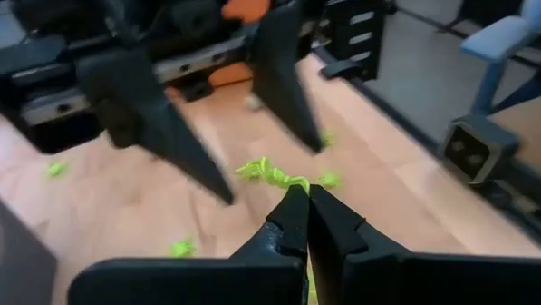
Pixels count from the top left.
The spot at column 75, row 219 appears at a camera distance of 12 inches.
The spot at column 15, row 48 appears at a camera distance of 5 inches.
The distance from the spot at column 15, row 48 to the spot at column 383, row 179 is 10 inches.
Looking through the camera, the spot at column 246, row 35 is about 7 inches away.
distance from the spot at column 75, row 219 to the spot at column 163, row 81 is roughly 9 inches
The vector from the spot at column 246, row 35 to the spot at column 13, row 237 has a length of 9 inches.
